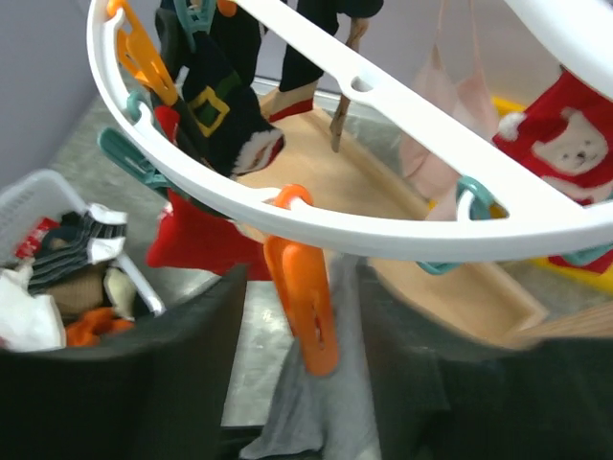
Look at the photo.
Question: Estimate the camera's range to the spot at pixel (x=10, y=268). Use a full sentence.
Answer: From where the picture was taken, the spot at pixel (x=10, y=268) is about 24.3 in away.

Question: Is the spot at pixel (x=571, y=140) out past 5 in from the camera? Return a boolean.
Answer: true

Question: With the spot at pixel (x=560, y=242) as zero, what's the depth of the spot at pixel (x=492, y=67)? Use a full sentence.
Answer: From the camera, the spot at pixel (x=492, y=67) is more distant than the spot at pixel (x=560, y=242) by 19.4 in.

